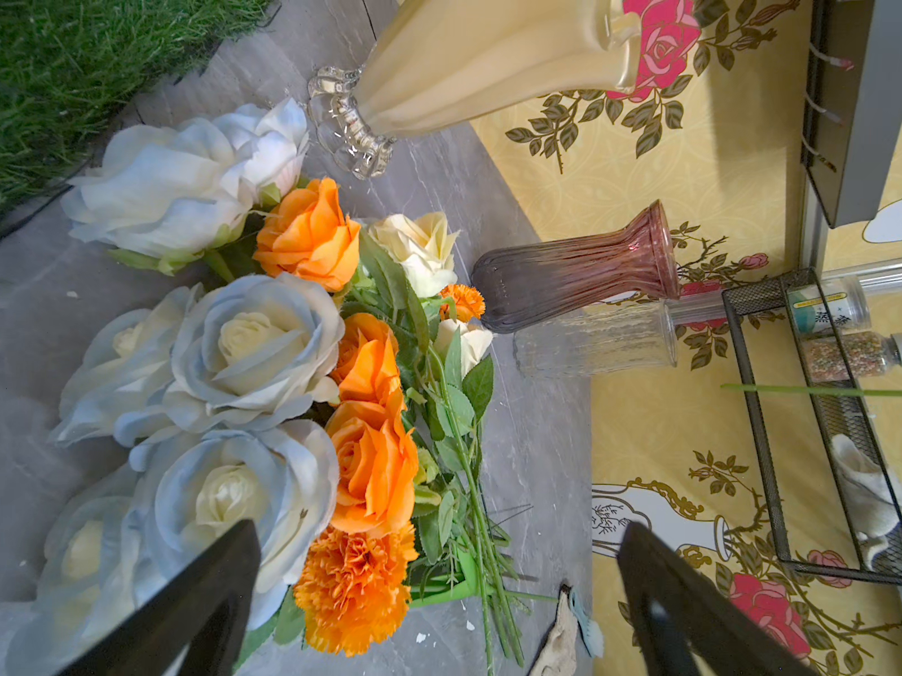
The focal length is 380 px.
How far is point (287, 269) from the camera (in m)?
0.215
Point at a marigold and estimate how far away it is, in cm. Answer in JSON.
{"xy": [353, 597], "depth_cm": 20.4}
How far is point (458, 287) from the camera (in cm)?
34.5
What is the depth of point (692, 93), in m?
0.510
